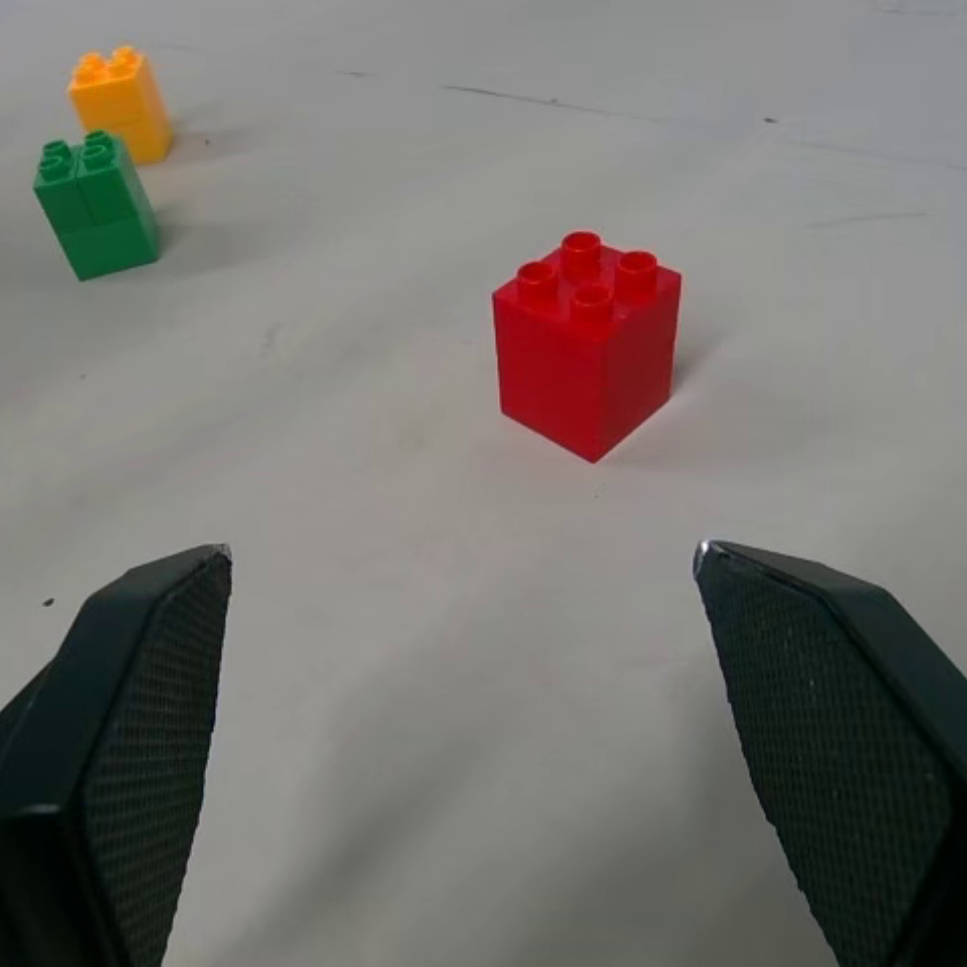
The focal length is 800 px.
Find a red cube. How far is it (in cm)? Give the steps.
Location: (585, 317)
Edge pixels: (571, 450), (593, 233)
Apparent size = √((593 - 571)² + (450 - 233)²) = 218 px
Actual size ≈ 4.9 cm
Distance = focal length · actual size / apparent size = 800 · 4.9 / 218 = 18.0 cm
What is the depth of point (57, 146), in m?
0.280
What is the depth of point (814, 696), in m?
0.075
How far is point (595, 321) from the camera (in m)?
0.168
